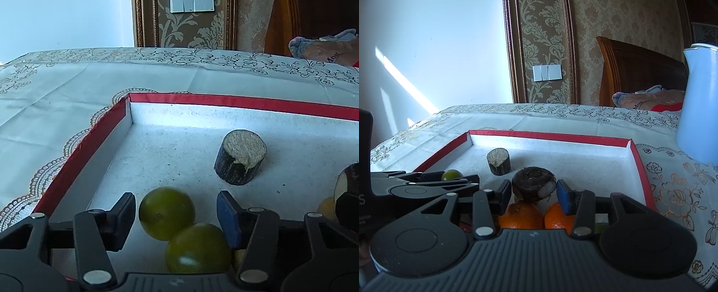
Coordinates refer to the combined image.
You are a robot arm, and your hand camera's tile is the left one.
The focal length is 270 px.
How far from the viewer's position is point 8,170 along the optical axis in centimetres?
21.5

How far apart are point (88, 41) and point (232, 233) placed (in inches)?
32.23

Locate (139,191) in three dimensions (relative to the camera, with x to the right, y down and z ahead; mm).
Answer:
(-30, 35, 198)

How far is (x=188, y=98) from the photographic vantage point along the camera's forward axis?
25.9 cm

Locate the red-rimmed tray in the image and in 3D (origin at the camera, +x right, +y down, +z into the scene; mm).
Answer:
(79, 168), at (-73, 16, 186)

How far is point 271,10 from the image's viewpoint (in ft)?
3.52

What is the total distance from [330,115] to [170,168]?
17.2cm

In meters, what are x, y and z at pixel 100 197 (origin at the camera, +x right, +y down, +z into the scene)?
(-0.059, 0.039, 0.192)

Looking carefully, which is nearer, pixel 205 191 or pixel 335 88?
pixel 205 191

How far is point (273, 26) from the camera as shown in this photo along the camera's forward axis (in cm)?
104.9

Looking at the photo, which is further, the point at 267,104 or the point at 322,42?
the point at 322,42

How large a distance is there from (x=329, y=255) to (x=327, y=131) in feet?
0.72

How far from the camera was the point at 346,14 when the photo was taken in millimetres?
1233

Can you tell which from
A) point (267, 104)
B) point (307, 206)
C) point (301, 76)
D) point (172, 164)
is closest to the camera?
point (307, 206)

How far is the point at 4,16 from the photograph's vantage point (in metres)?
0.60

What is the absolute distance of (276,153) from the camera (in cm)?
23.2

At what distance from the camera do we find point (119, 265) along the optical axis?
0.478 feet

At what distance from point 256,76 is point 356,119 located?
19.9cm
